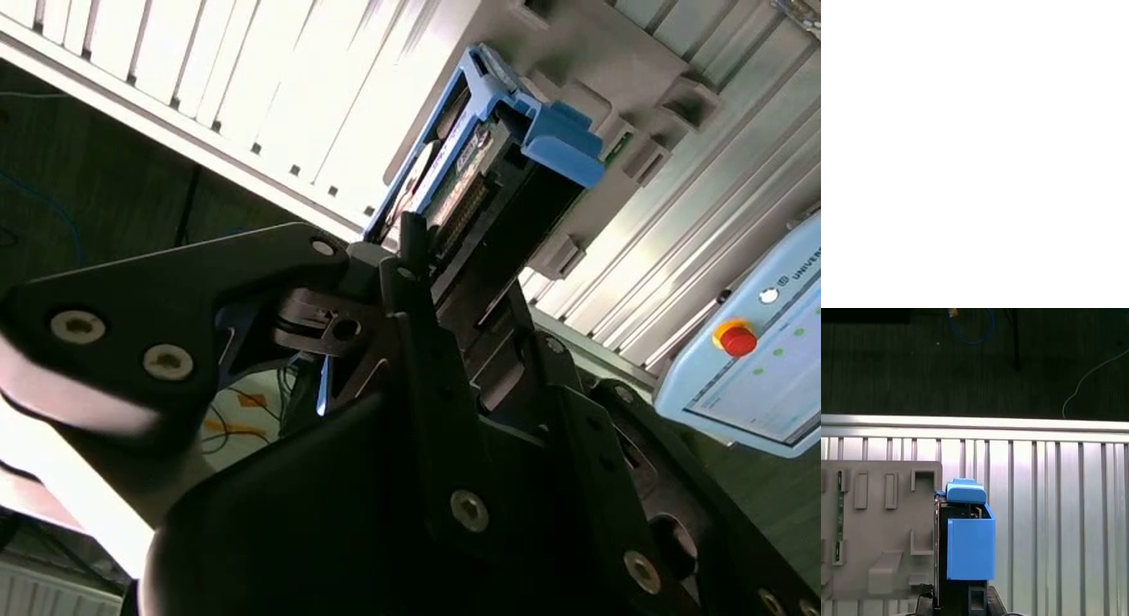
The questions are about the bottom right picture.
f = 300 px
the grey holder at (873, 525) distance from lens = 452 millimeters
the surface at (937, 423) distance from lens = 487 millimeters
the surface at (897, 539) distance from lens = 457 millimeters
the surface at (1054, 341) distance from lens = 1410 millimeters
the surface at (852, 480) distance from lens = 449 millimeters
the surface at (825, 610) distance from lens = 439 millimeters
